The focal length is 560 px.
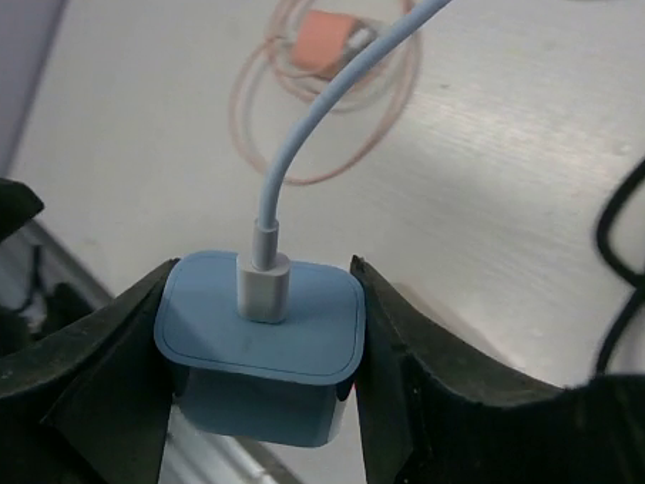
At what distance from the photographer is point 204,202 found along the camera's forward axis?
46.9 cm

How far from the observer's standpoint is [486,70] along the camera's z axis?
13.44 inches

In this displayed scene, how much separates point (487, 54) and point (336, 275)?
262 mm

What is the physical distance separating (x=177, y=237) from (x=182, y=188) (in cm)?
4.3

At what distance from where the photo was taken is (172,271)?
13.0 centimetres

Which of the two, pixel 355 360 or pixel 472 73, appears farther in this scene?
pixel 472 73

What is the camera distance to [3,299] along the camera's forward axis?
0.642 meters

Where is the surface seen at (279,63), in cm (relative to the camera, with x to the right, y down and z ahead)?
(-3.4, -14.1, 43.2)

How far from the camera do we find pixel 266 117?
437 millimetres

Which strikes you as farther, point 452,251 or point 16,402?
point 452,251

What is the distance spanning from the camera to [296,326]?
121 millimetres

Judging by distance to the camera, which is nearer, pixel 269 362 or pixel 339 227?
pixel 269 362

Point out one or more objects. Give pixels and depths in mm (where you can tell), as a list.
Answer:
- light-blue charger cube (261, 343): 117 mm
- white cable (380, 43)

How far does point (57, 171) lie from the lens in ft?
1.976

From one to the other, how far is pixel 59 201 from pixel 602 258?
1.737ft

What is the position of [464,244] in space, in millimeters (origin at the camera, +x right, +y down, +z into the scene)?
(85, 1, 342)

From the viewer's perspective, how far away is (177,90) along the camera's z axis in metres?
0.499

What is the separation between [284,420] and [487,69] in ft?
0.921
